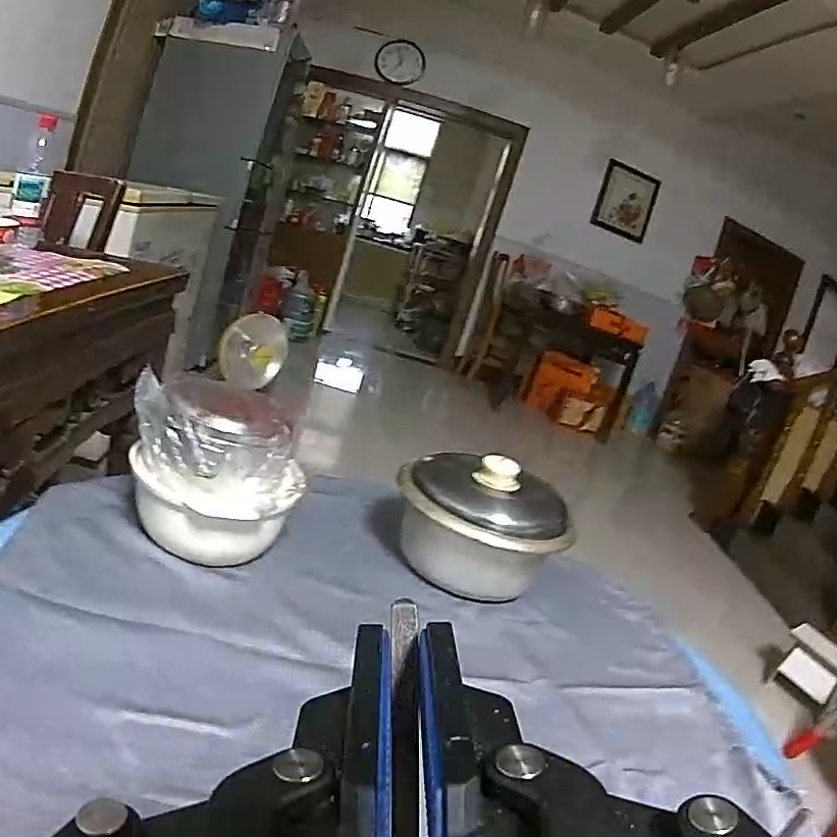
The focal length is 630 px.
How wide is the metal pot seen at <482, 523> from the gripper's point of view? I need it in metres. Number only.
0.196

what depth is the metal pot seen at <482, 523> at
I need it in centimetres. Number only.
65.6

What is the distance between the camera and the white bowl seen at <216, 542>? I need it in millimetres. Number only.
582

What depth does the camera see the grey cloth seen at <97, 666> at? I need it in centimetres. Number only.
43.5

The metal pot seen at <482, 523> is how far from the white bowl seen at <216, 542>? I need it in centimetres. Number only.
27.4

